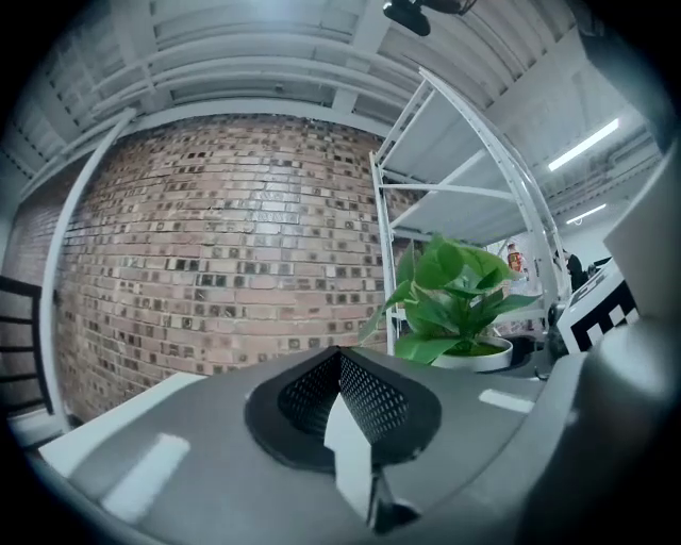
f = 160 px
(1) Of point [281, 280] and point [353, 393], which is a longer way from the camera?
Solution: point [281, 280]
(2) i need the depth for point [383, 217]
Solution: 785 mm
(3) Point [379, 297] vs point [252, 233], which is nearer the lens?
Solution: point [252, 233]
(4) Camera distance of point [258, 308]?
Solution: 588 mm
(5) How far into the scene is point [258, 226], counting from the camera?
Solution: 655 mm
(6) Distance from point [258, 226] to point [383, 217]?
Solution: 606 mm
